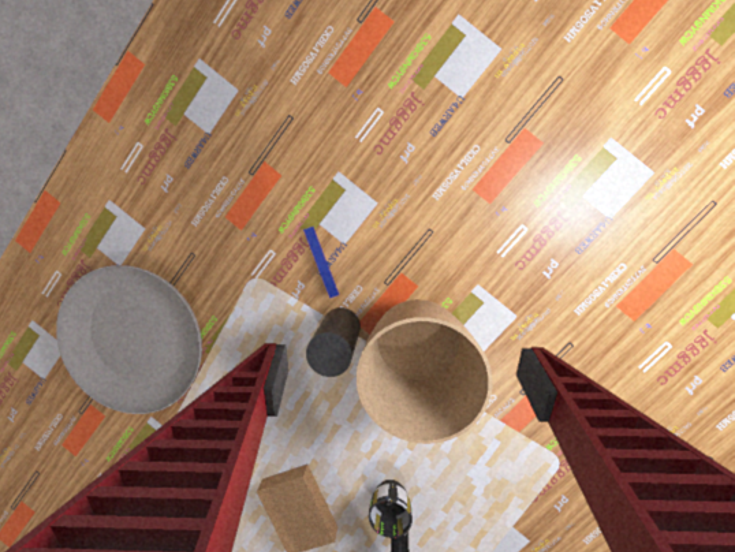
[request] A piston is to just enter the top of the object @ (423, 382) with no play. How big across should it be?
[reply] ~4.5 inches.
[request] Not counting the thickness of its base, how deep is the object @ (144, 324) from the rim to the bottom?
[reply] ~0.8 inches.
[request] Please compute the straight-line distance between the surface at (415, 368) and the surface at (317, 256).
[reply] ~6.9 inches.
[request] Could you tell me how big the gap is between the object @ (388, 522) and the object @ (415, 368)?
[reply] ~4.7 inches.
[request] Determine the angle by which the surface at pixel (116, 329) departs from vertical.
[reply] ~90°.
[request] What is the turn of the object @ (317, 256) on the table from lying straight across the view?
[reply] ~70°.
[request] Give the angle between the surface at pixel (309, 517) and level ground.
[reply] ~0°.
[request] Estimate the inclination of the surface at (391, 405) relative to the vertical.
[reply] ~6°.
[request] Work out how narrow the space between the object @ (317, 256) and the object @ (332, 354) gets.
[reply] ~0.6 inches.
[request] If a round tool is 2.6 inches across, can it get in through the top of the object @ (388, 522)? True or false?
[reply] False.
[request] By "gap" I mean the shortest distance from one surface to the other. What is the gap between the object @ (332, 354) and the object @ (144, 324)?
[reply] ~5.7 inches.
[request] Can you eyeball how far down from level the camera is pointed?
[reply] ~77°.
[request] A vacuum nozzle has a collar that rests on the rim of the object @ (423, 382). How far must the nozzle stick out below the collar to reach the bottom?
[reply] ~3.9 inches.
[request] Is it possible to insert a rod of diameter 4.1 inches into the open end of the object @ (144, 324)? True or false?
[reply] True.
